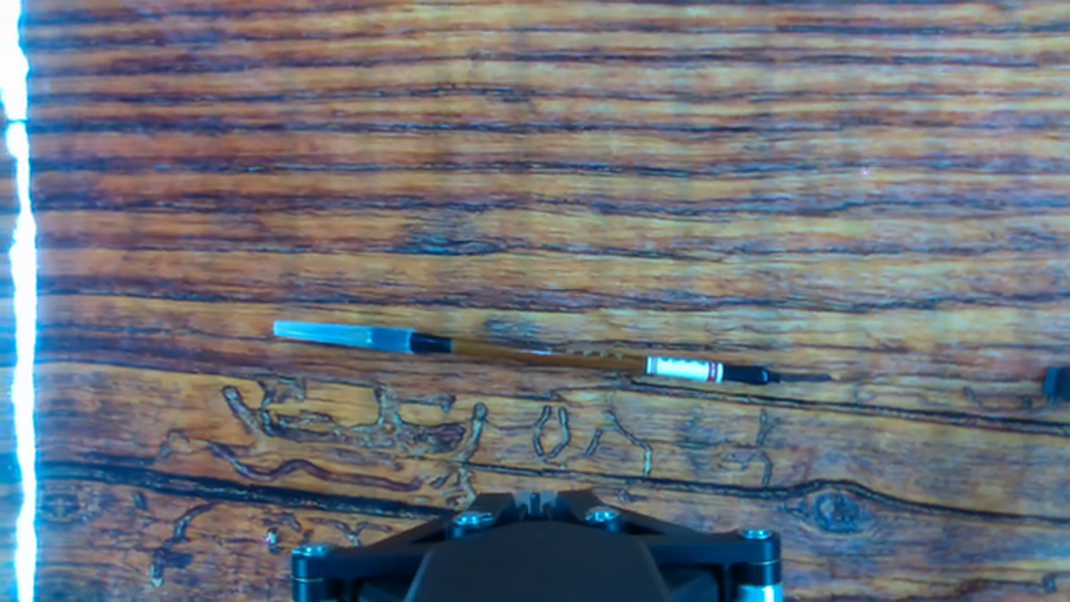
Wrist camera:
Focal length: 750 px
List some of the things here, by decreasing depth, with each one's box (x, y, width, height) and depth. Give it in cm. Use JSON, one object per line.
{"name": "pen with blue cap", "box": [274, 321, 507, 64], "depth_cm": 37.9}
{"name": "black plastic object", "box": [410, 333, 43, 22], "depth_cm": 37.7}
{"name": "black plastic object", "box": [722, 365, 59, 20], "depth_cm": 36.4}

